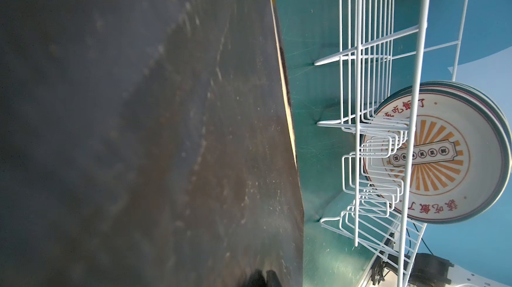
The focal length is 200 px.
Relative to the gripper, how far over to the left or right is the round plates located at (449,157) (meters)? 0.307 meters to the right.
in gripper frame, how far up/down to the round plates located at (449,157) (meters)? 0.025 meters down.
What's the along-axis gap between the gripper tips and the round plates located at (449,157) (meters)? 0.196 meters.
